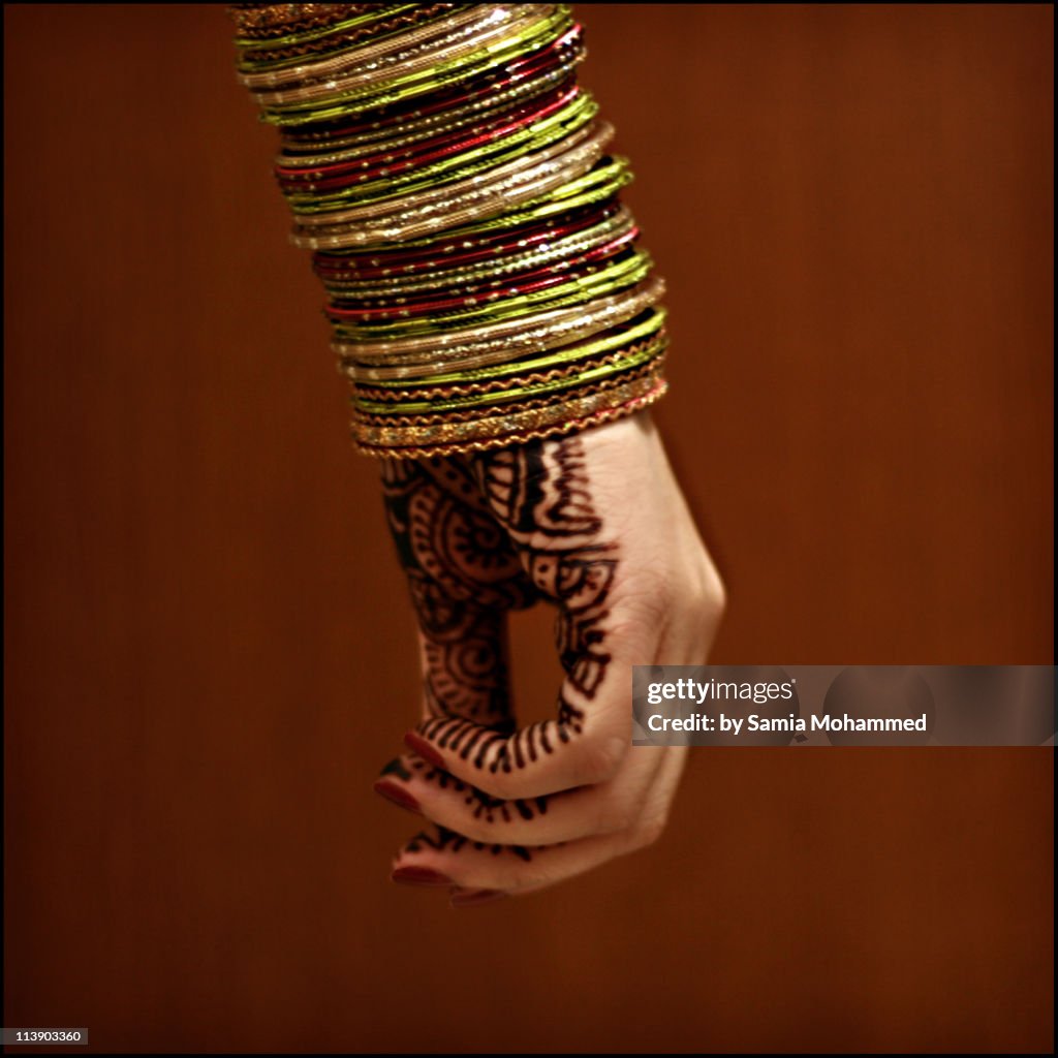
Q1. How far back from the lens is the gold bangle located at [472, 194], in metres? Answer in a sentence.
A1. The distance from the camera to the gold bangle located at [472, 194] is 0.504 m.

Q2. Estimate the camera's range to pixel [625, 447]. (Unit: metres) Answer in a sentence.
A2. The range from the camera to pixel [625, 447] is 0.512 m.

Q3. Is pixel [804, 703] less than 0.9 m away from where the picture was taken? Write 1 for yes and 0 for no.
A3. 1

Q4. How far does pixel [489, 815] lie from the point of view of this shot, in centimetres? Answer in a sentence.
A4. Pixel [489, 815] is at a depth of 52.6 cm.

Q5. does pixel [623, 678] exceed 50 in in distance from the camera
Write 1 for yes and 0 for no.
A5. 0

